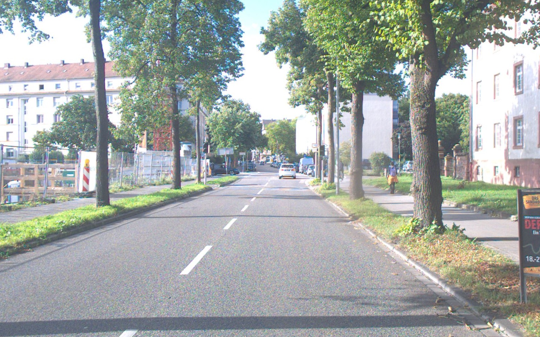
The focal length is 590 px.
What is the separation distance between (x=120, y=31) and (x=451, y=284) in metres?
25.5

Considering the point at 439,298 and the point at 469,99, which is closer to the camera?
the point at 439,298

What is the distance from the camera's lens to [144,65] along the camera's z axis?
31.0 metres

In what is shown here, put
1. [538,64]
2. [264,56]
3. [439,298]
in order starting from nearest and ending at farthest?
[439,298] → [538,64] → [264,56]

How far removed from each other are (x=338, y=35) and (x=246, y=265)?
15695 mm

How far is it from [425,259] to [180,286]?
3929 millimetres

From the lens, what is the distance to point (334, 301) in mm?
6686

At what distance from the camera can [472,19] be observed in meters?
10.7

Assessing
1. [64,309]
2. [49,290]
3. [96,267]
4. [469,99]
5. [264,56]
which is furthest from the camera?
[469,99]

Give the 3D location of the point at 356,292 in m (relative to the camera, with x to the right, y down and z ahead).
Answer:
(1.06, 1.44, 7.15)

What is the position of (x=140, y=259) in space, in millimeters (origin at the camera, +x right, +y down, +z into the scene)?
(-2126, 1427, 9729)

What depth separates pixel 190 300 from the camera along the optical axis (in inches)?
262

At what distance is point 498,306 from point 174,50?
2433 cm

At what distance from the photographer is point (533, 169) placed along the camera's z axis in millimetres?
34814

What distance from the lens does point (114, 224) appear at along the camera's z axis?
52.7 feet

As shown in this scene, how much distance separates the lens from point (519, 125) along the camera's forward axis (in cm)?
3744

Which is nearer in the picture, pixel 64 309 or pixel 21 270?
pixel 64 309

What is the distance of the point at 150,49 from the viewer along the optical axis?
2883cm

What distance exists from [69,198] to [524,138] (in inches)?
1068

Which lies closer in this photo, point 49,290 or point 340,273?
point 49,290

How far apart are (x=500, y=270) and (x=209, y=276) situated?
13.1 ft

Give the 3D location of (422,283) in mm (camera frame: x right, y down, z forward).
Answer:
(2001, 1442, 7612)

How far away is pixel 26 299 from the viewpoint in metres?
7.08
